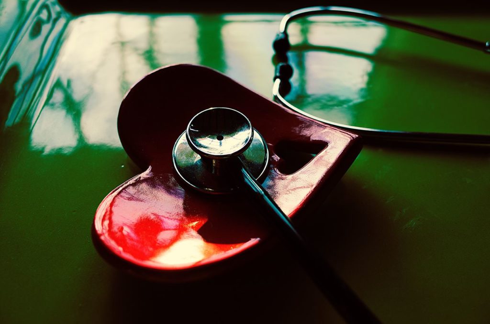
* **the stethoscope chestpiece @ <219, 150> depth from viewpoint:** 26.8 cm
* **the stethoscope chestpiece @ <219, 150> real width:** 4.3 cm
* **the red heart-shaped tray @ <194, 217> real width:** 11.7 cm
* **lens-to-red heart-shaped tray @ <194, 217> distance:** 27.1 cm
